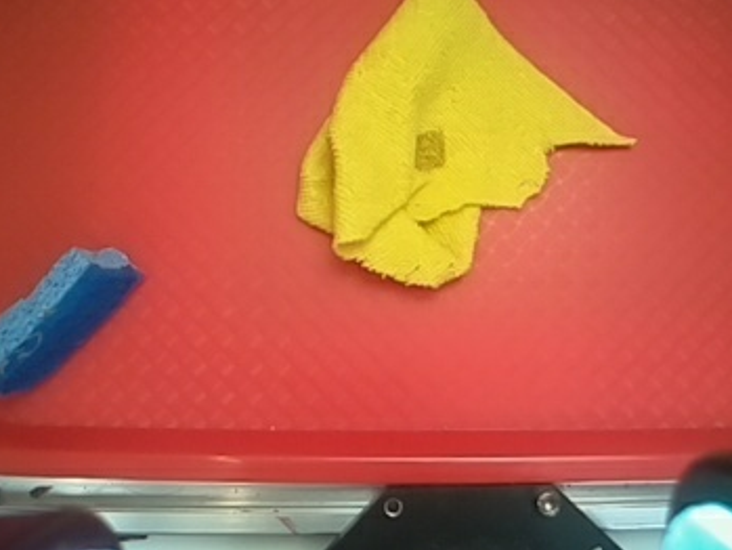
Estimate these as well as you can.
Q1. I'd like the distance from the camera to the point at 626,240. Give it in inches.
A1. 11.8 inches.

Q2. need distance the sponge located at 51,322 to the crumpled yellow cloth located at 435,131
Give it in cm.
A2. 17.6 centimeters.

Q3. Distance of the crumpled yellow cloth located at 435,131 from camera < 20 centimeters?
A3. No.

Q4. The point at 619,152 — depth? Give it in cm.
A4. 30.2 centimeters.

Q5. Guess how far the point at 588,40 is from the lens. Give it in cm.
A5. 30.6 centimeters.

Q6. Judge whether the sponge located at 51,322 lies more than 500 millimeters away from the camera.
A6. No.

